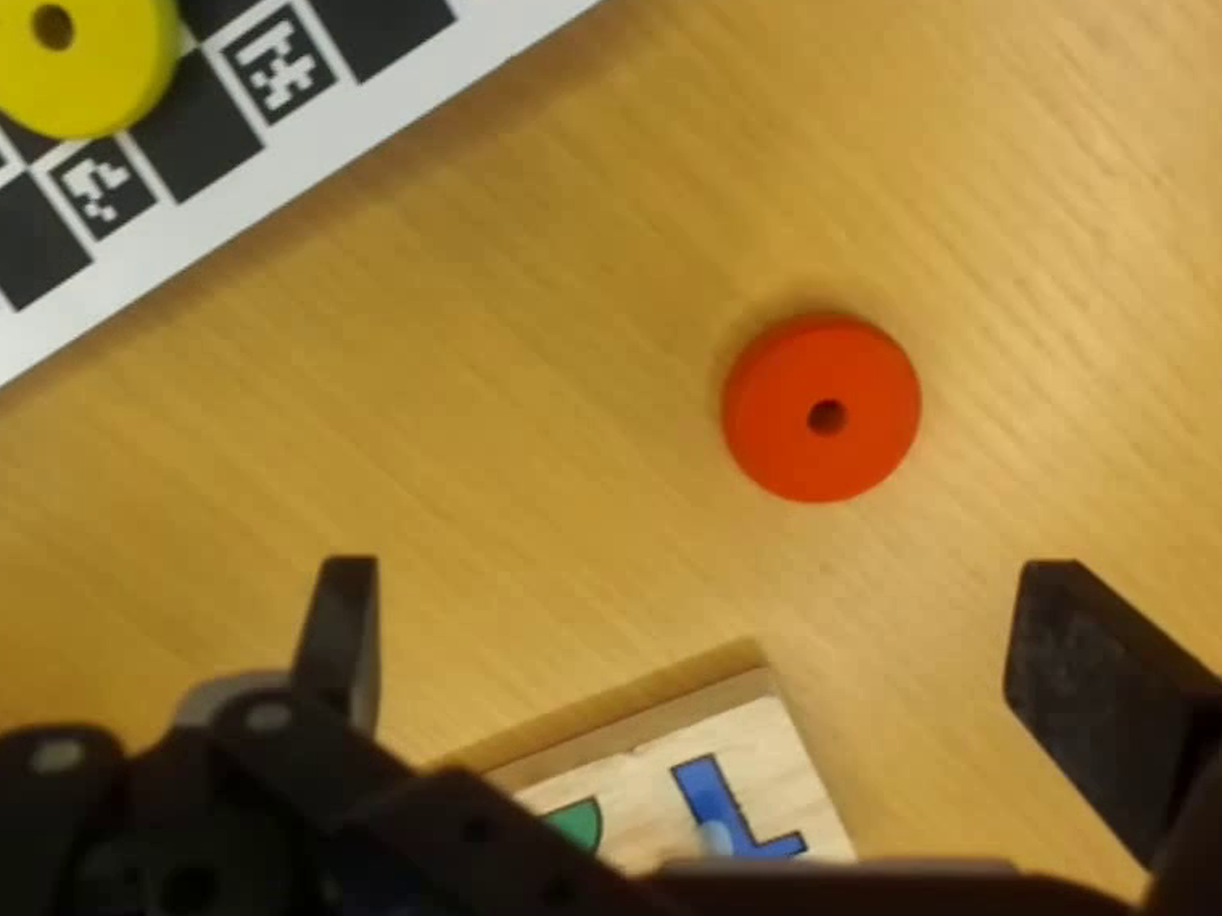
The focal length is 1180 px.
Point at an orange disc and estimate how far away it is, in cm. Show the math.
Pixel: (826, 391)
Edges: (723, 408), (920, 408)
Apparent span = 920 - 723 = 197 px
True span ~ 3.6 cm
Depth = focal length * true span / apparent span = 1180 * 3.6 / 197 = 21.6 cm
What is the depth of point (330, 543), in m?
0.251
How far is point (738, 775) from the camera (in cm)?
25.3
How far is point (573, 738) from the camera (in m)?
0.265
